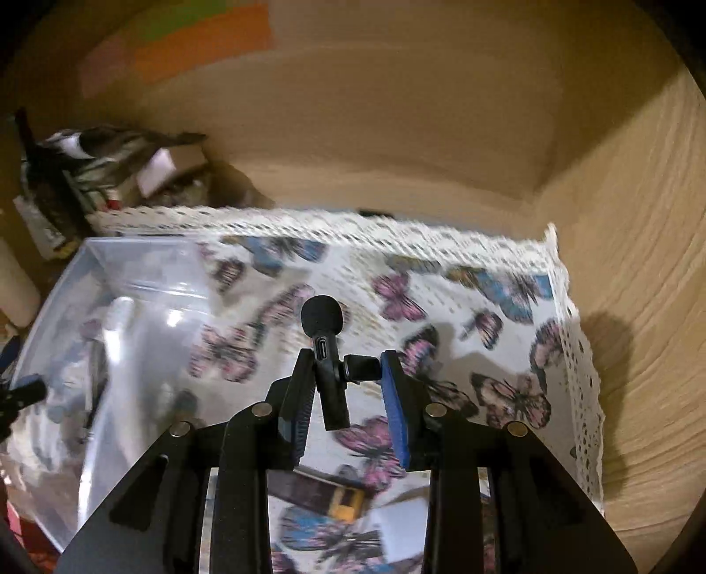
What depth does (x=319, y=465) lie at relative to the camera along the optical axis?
150 millimetres

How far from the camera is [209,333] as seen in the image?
209 mm

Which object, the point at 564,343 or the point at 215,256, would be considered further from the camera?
the point at 215,256

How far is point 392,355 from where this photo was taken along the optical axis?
113 millimetres

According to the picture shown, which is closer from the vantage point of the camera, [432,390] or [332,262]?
[432,390]

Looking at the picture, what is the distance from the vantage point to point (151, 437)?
0.466ft

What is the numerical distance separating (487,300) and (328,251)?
0.160 meters

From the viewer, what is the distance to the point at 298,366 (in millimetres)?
104

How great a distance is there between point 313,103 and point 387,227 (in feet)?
0.535

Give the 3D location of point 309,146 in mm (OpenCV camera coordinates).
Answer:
(-43, -173, 287)

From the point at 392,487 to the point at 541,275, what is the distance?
0.776ft

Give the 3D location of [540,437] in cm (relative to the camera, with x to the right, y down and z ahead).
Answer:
(14.7, 11.0, 14.6)

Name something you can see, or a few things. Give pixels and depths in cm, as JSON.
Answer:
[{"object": "bin", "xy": [132, 309], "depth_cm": 17.7}, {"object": "small black microphone", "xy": [326, 348], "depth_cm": 11.7}]

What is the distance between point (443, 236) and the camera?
254mm

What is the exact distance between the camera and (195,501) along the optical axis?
0.154ft

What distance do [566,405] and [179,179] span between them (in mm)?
478

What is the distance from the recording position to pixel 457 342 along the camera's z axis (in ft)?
0.668
